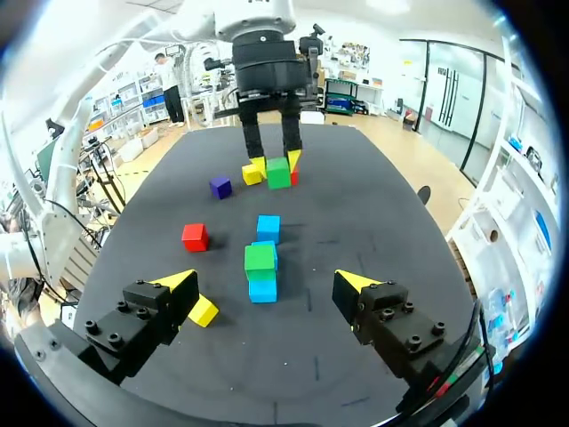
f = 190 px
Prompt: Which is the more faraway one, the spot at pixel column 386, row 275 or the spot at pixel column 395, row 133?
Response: spot at pixel column 395, row 133

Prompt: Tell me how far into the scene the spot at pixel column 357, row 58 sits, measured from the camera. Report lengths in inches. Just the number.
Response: 115.5

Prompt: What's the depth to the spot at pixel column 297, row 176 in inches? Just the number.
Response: 14.4

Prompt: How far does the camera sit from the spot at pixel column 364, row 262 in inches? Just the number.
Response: 9.4

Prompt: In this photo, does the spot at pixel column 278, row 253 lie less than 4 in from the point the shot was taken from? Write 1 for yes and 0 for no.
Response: 0

